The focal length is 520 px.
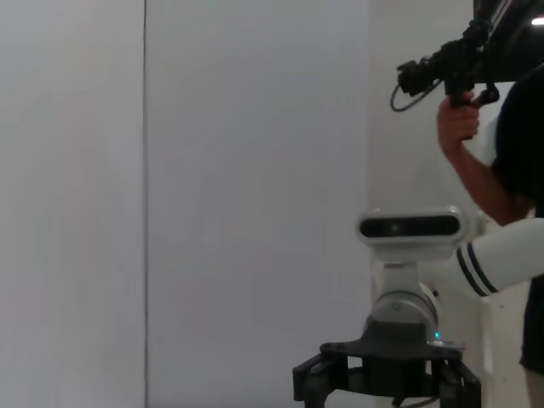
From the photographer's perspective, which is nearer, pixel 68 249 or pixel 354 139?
pixel 68 249

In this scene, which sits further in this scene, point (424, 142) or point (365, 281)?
point (424, 142)

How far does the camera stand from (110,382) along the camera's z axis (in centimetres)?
78.8

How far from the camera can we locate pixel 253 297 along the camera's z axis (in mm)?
870

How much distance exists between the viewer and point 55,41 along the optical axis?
0.662 m

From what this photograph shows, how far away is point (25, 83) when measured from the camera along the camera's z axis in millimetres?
606

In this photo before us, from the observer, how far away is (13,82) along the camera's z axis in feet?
1.918

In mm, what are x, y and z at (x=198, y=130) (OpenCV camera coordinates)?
(-117, -131, 888)

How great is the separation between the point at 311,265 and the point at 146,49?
46.4 centimetres

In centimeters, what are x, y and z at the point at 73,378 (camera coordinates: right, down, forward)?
(-25.6, 22.9, 69.4)

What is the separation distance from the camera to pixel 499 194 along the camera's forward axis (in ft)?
3.246

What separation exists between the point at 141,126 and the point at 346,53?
1.197ft

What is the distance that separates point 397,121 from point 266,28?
958 millimetres

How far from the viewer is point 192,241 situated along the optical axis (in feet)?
2.920

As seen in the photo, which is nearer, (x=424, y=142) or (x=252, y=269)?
(x=252, y=269)

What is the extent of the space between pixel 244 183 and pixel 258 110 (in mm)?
125

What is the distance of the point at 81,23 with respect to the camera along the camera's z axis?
2.350 ft

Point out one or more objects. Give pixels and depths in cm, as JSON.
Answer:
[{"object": "person", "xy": [510, 161], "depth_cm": 97.4}]
